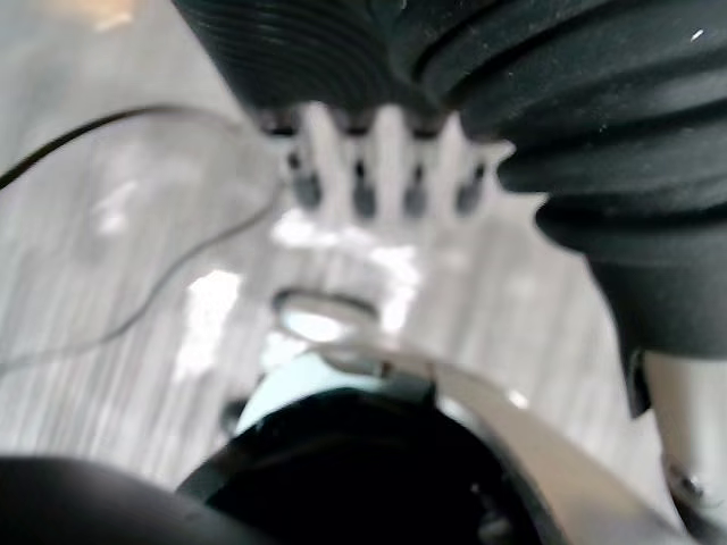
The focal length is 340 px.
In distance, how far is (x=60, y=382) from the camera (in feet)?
1.733

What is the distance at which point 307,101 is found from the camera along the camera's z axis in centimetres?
7.6

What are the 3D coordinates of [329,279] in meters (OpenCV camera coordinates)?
(-0.070, -0.003, 0.579)

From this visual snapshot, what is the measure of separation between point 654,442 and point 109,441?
100.6 cm

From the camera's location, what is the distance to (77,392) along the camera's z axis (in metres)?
0.532

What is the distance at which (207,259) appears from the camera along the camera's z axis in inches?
21.66

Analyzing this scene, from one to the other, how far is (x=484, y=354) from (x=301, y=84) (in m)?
0.624

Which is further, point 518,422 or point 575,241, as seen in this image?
point 518,422

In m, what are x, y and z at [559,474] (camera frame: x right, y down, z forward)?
(0.069, 0.071, 0.127)

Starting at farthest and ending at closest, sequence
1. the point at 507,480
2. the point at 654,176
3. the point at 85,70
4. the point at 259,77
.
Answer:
the point at 85,70 → the point at 507,480 → the point at 259,77 → the point at 654,176

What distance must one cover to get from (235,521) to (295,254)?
19.83 inches

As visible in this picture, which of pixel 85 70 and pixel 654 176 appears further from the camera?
pixel 85 70

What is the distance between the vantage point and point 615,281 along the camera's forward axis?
6.1 cm

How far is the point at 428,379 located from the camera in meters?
0.113

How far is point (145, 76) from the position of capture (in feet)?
1.723

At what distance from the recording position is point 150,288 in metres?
0.541

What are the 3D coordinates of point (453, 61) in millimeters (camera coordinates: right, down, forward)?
(12, -32, 51)

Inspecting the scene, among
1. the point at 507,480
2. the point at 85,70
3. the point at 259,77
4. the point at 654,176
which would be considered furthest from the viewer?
the point at 85,70

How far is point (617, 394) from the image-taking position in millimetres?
679

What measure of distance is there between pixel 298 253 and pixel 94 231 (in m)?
0.302

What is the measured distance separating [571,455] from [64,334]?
0.669 metres

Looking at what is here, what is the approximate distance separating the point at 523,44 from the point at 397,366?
0.092 meters

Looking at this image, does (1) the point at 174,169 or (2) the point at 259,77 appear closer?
(2) the point at 259,77
